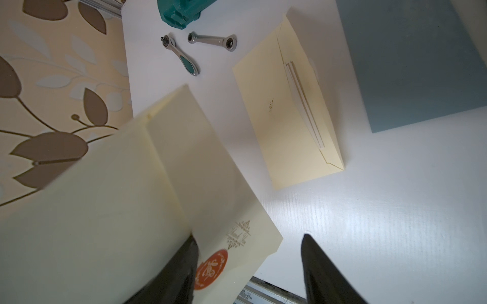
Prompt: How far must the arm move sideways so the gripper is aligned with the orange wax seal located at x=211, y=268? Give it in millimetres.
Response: 22 millimeters left

